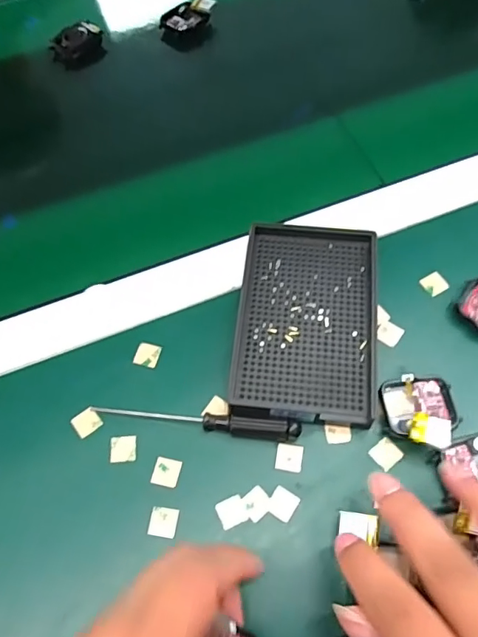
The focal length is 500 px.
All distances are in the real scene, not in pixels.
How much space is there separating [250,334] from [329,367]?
55mm

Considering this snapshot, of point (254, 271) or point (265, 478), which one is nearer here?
point (265, 478)

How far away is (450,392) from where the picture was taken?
31.6 cm

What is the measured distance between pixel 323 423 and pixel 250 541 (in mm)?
84

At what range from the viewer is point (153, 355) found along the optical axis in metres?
0.342

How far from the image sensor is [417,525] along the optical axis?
0.227 meters

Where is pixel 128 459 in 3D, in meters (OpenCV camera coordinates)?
(-0.069, 0.088, 0.312)

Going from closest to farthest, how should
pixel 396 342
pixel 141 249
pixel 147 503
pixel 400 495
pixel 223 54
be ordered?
pixel 400 495 → pixel 147 503 → pixel 396 342 → pixel 141 249 → pixel 223 54

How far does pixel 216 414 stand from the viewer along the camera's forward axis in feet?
1.037

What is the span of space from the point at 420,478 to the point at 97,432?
0.200 m

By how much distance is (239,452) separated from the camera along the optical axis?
0.311 m

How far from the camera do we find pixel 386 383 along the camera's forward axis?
0.319 meters

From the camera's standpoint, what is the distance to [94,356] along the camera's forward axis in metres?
0.341

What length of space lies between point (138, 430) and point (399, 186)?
0.901 ft

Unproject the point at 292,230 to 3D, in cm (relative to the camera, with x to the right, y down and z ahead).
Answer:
(3.9, -6.4, 36.7)

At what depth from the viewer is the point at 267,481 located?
0.991 feet

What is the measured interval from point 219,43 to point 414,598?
558mm

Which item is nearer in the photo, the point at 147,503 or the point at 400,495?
the point at 400,495

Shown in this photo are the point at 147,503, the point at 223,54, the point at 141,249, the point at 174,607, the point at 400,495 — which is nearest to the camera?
the point at 174,607

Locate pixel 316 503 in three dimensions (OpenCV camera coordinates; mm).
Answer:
(46, 110, 296)

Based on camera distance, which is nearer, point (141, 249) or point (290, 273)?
point (290, 273)

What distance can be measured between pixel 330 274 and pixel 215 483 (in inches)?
6.31

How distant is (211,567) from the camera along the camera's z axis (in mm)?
219
